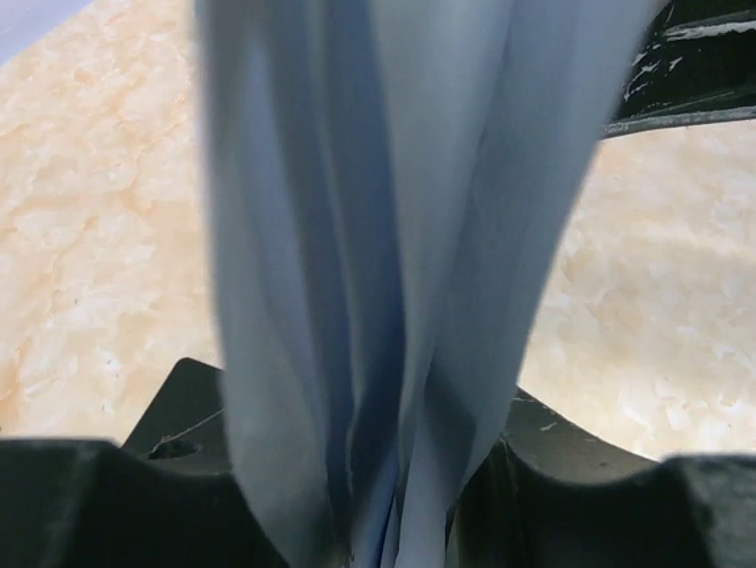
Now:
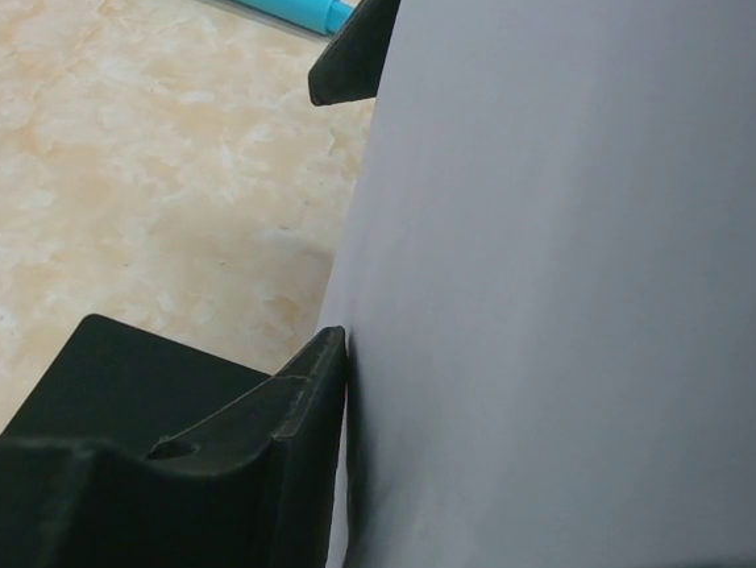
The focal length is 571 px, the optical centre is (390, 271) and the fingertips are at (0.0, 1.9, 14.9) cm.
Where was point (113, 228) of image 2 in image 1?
[203, 277]
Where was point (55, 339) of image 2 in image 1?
[154, 381]
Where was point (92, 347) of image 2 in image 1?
[184, 388]
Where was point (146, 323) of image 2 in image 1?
[230, 365]
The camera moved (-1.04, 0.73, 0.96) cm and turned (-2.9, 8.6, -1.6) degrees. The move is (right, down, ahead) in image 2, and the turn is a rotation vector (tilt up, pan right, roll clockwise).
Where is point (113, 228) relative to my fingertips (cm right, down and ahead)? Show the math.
Same point in image 1: (203, 277)
Lens distortion: small
Corrected for the turn = (203, 277) rotated by (2.9, -8.6, 1.6) degrees = (102, 241)
Disparity in y = 241 - 228 = 13 px
Pixels from centre = 241 - 271 = -30 px
Depth = (focal length * move down - pixels from centre * move ahead) / disparity = (571 * 0.73 - (-30) * 0.96) / 13 = (416.83 - (-28.8)) / 13 = 445.63 / 13 = 34.3 cm
Right of the camera = (x - centre x) * depth / focal length = (113 - 390) * 34.3 / 571 = -16.6 cm
Down from the camera = (y - centre y) * depth / focal length = (228 - 271) * 34.3 / 571 = -2.6 cm
Offset = (right, down, depth) - fingertips = (-16.6, -2.6, 34.3) - (0.0, 1.9, 14.9) = (-16.6, -4.5, 19.4) cm
Between the fingers? no
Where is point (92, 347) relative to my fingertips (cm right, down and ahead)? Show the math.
Same point in image 1: (184, 388)
Lens distortion: small, but the parallax is too slight for a reliable depth
Depth by eye ≈ 29.7 cm
Right of the camera = (x - centre x) * depth / focal length = (92 - 390) * 29.7 / 571 = -15.5 cm
Down from the camera = (y - centre y) * depth / focal length = (347 - 271) * 29.7 / 571 = 4.0 cm
Offset = (right, down, depth) - fingertips = (-15.5, 4.0, 29.7) - (0.0, 1.9, 14.9) = (-15.5, 2.1, 14.8) cm
Between the fingers? no
